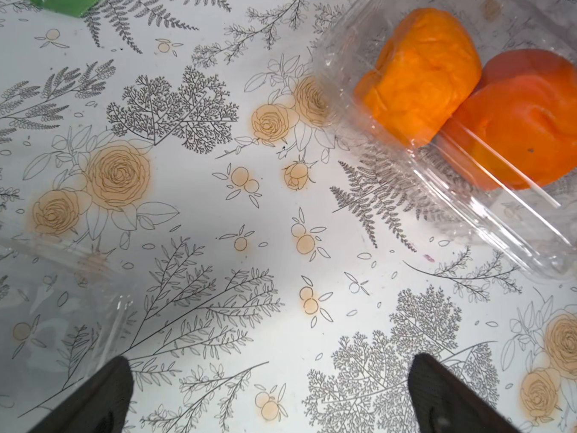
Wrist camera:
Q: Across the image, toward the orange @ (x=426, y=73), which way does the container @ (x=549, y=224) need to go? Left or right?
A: left
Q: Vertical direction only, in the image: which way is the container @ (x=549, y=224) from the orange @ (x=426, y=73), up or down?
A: down
